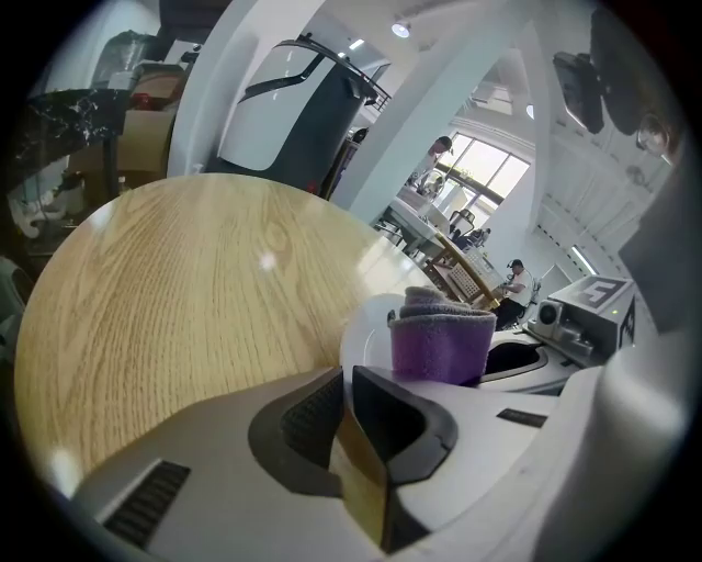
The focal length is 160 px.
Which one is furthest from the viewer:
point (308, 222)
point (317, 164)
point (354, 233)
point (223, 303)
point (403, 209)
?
point (317, 164)

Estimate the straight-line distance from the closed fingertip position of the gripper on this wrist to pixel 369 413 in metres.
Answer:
0.037

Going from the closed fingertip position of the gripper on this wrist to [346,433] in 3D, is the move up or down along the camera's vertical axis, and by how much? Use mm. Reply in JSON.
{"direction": "down", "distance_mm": 60}

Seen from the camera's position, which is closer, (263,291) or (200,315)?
(200,315)

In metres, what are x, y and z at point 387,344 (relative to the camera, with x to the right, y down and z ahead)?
(0.032, 0.055, 0.141)

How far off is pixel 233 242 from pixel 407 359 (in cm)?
17.8

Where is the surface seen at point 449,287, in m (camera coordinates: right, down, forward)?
(0.416, 0.021, 0.653)

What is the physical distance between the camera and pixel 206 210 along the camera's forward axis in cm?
14.4

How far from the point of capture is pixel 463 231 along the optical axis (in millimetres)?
2703

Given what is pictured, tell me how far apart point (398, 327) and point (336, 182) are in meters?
1.270

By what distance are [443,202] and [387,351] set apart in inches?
214.70

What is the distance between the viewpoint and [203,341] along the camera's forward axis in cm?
7.7

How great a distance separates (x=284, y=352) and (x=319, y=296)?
0.212 feet

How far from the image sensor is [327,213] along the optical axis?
1.073 ft

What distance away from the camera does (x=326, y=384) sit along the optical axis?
8.0 cm

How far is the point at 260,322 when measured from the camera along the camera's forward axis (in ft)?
0.352

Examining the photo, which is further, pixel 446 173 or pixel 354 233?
pixel 446 173

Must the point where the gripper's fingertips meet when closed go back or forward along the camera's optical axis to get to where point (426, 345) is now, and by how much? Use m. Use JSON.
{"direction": "back", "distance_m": 0.030}

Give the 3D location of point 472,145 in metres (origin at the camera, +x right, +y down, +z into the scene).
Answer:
(4.319, -4.933, 4.168)

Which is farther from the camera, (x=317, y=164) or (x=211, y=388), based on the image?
(x=317, y=164)

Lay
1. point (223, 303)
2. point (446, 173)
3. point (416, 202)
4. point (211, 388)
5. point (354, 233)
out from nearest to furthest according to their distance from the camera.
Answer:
point (211, 388) → point (223, 303) → point (354, 233) → point (416, 202) → point (446, 173)

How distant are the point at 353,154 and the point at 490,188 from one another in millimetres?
5829

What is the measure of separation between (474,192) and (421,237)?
19.948 ft

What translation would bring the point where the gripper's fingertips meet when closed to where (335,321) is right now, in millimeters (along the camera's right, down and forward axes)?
(-23, -18, 36)

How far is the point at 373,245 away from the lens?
0.339 meters

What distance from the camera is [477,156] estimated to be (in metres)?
4.115

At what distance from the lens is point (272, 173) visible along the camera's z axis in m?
0.798
